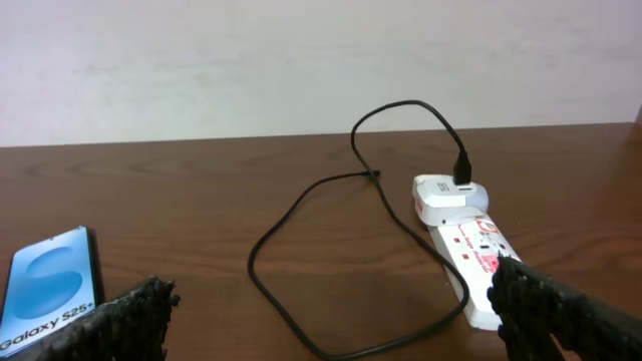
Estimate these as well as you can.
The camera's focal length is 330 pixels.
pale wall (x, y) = x=300, y=60
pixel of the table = x=300, y=217
